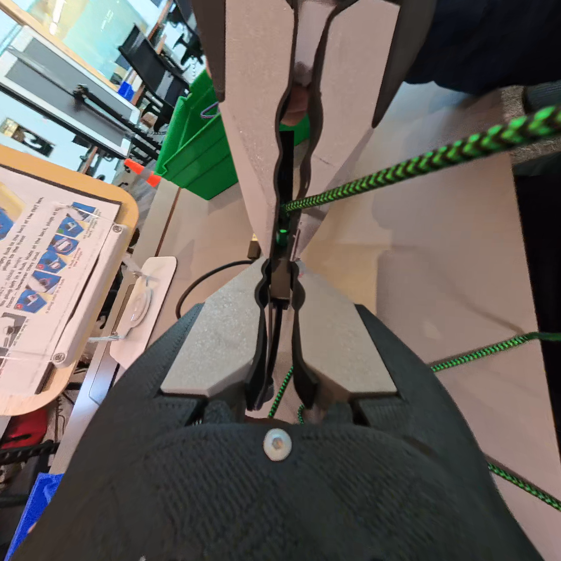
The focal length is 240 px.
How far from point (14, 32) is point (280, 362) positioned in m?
8.024

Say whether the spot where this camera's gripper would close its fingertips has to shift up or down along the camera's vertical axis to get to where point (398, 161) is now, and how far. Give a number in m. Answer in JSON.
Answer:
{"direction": "up", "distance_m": 0.105}

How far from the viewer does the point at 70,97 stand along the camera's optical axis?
701mm

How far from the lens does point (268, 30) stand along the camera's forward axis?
0.086 meters

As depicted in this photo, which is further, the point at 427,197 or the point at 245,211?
the point at 245,211

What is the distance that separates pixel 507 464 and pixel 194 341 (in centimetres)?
18.1

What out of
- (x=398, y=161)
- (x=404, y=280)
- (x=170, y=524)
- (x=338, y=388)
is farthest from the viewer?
(x=398, y=161)

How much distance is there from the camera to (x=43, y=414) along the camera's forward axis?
280.9 centimetres

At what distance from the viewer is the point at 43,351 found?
0.312 metres

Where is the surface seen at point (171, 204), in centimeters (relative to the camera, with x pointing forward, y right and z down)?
(59.8, -27.6, -19.3)

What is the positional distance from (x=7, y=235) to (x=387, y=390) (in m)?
0.486

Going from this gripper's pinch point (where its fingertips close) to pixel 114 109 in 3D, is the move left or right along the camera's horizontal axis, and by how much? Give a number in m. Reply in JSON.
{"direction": "left", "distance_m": 0.563}

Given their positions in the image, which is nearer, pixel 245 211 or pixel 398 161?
pixel 398 161

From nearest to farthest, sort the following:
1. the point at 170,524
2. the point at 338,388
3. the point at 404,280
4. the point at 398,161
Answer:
1. the point at 170,524
2. the point at 338,388
3. the point at 404,280
4. the point at 398,161

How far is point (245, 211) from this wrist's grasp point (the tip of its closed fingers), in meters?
0.251

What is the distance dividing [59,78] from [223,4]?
100.5cm

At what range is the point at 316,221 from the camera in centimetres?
10.8

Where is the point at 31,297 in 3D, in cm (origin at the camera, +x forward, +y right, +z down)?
(31.9, -33.8, 2.3)

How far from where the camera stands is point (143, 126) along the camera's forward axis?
4089 millimetres

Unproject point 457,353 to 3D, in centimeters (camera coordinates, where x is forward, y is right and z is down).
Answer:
(15.9, 11.9, 4.9)

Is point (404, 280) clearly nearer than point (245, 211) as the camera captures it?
Yes

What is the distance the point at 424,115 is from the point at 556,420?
0.980 ft

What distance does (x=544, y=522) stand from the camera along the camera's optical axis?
11.6 centimetres

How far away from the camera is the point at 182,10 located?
106.61 inches

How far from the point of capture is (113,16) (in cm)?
459.7

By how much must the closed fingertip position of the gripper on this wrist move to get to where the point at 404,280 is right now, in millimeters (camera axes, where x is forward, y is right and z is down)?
(42, 103, 15)

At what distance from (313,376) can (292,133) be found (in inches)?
4.36
